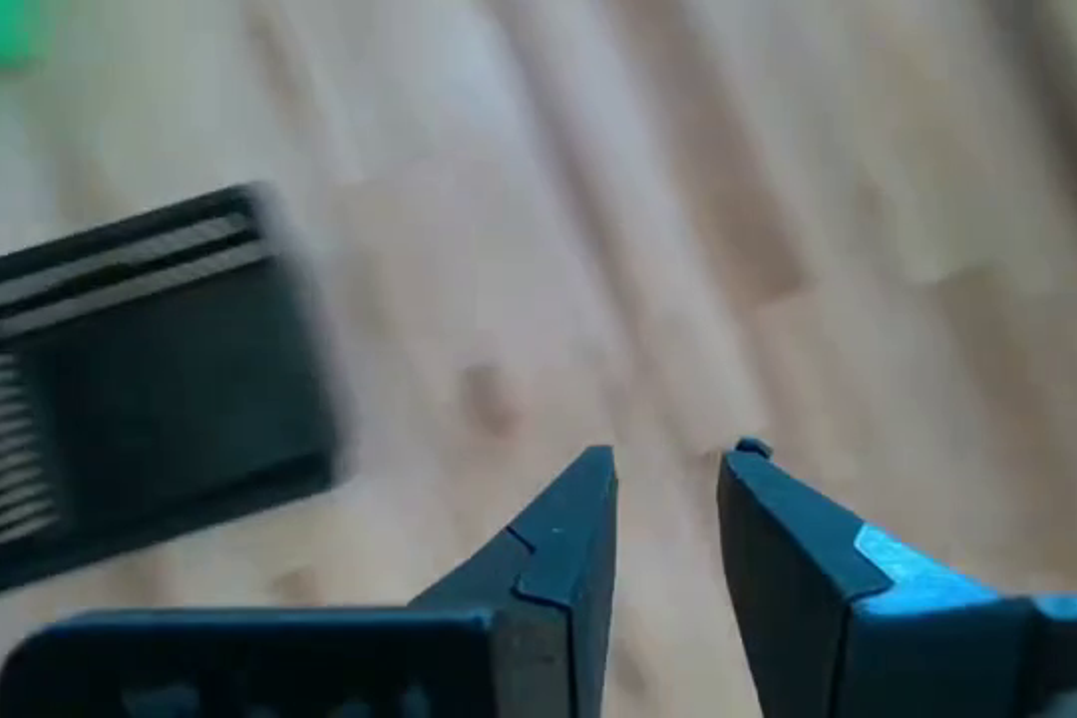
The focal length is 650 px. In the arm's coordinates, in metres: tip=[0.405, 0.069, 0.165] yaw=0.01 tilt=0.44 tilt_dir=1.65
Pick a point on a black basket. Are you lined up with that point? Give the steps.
Black basket: at (120, 389)
Going straight down, the gripper lands at: (648, 437)
Gap right in the image ≈ -0.226 m
Gap up in the image ≈ 0.018 m
Image right, in the arm's axes = (cos(yaw), sin(yaw)) = (cos(0.01), sin(0.01)) = (1.000, 0.010)
Image up, in the arm's axes = (-sin(yaw), cos(yaw)) = (-0.010, 1.000)
Move = gap right · image right + gap up · image up = -0.226 · (1.000, 0.010) + 0.018 · (-0.010, 1.000) = (-0.226, 0.016) m
Target = tip + move = (0.405, 0.069) + (-0.226, 0.016) = (0.179, 0.085) m
Length of the move = √((-0.226)² + 0.016²) = 0.227 m
Lined up (within 0.02 m)? 0.227 ≥ 0.02, so no
